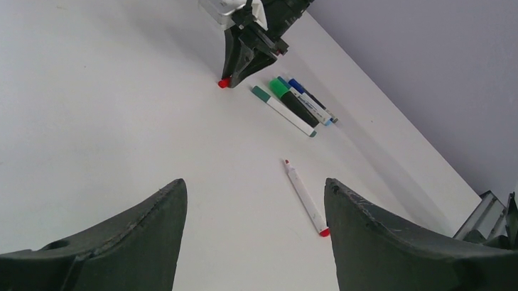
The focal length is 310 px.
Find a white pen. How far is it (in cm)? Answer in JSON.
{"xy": [295, 181], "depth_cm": 39.8}
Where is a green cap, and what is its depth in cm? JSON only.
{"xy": [278, 88], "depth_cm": 50.7}
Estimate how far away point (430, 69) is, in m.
0.729
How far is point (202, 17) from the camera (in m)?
0.560
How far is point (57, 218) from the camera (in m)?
0.242
